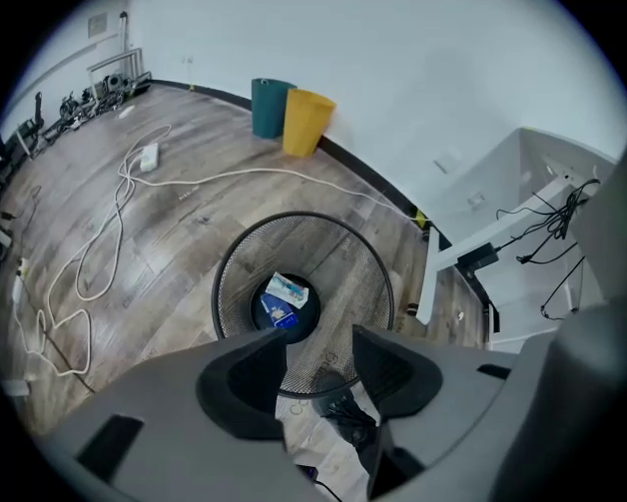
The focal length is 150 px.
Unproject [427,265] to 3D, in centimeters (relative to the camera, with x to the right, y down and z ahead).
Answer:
(55.2, 7.2, 62.3)

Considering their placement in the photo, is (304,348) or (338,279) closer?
(304,348)

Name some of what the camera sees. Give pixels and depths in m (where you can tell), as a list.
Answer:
- blue-and-white packet (287, 295): 0.394 m
- mesh bin (234, 287)

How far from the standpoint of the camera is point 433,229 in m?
0.76

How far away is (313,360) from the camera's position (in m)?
0.39

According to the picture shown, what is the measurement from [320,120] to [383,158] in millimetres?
383

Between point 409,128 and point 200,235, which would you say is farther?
point 409,128

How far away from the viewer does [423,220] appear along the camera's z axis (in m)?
0.78

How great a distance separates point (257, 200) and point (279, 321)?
44.7cm

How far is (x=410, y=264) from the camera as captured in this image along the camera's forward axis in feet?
2.23

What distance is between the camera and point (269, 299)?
41.8cm

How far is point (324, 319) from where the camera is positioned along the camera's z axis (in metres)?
0.45

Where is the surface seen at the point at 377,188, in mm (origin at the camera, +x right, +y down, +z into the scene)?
(388, -385, 838)

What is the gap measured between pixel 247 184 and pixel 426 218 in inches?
38.49

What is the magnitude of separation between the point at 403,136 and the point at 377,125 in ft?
0.47

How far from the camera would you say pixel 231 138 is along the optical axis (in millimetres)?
689

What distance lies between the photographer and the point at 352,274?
552 millimetres

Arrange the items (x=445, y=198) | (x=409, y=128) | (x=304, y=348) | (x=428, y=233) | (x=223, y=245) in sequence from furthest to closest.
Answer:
(x=428, y=233), (x=445, y=198), (x=409, y=128), (x=223, y=245), (x=304, y=348)
